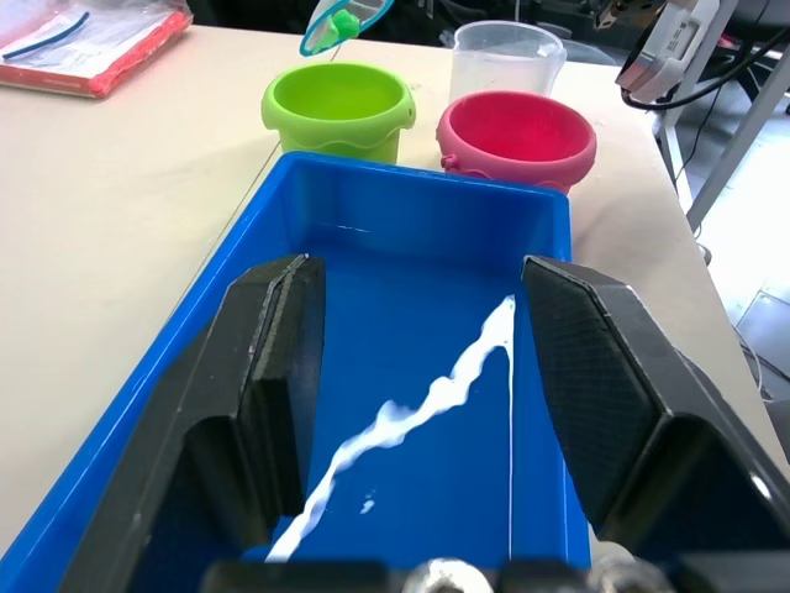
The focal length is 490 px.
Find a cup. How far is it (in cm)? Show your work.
Pixel: (498, 54)
Opposite edges: (453, 62), (566, 54)
Size in pixels = sqrt((566 - 453)**2 + (62 - 54)**2) = 113 px
True size ~ 9.5 cm
Distance from the camera = focal length * true size / size in pixels = 490 * 9.5 / 113 = 41.2 cm
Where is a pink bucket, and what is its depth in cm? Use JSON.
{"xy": [495, 135], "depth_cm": 40.4}
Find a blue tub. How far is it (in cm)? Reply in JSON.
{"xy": [442, 484], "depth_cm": 23.3}
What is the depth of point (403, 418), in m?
0.260
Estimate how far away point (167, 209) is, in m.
0.402
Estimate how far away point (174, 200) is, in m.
0.410
